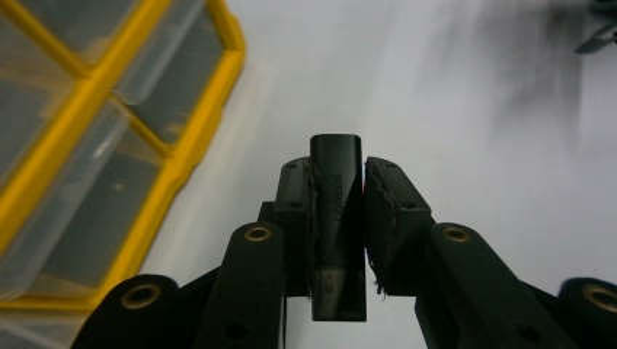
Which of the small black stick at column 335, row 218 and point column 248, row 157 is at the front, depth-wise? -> The small black stick at column 335, row 218
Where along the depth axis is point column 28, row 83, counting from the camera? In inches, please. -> 5.8 in
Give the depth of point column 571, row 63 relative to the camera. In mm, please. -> 290 mm
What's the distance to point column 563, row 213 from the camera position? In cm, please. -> 23.8 cm
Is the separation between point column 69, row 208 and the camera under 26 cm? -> Yep
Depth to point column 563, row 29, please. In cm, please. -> 30.7 cm
